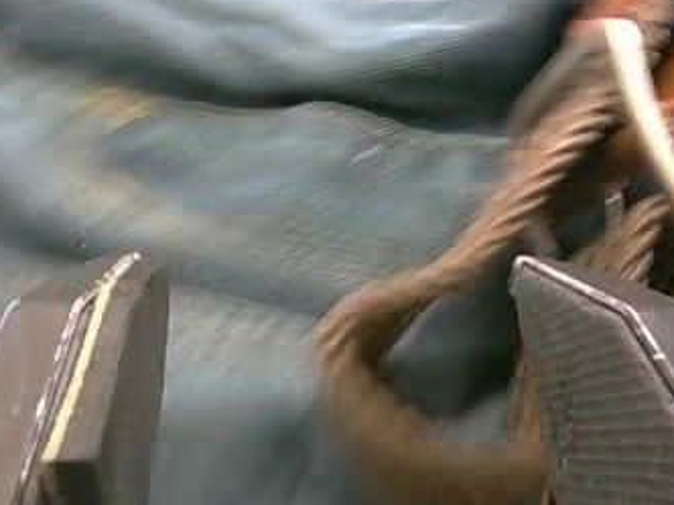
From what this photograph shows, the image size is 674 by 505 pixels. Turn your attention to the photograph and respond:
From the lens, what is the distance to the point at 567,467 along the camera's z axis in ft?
0.312

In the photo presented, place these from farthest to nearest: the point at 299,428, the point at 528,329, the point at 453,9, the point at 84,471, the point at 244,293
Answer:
1. the point at 453,9
2. the point at 244,293
3. the point at 299,428
4. the point at 528,329
5. the point at 84,471

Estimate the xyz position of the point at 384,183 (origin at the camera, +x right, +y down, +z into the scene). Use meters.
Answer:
(0.010, -0.016, 0.187)

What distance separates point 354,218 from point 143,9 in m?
0.088

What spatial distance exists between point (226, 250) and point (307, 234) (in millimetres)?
18

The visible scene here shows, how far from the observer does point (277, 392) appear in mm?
143

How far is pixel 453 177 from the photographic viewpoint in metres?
0.187

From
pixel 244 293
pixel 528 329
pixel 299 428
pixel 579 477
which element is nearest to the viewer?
pixel 579 477

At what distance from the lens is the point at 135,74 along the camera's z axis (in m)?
0.205

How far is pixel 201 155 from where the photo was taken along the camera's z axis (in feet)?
0.632

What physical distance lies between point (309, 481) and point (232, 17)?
0.432 ft

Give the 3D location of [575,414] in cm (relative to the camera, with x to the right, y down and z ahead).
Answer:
(2.6, 1.8, 9.1)

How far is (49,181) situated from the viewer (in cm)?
18.5

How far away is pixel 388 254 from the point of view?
0.171 m

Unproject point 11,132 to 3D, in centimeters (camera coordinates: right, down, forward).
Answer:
(-7.9, -2.9, 19.0)

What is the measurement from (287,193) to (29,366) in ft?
0.395

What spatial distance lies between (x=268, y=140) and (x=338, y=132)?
0.055ft

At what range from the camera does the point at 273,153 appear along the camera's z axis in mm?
193

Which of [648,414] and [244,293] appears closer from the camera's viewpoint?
[648,414]

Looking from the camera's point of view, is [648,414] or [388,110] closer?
[648,414]

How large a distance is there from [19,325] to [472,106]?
148 millimetres

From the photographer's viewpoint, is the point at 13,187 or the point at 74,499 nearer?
the point at 74,499

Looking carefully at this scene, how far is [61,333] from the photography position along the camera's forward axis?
0.072 meters
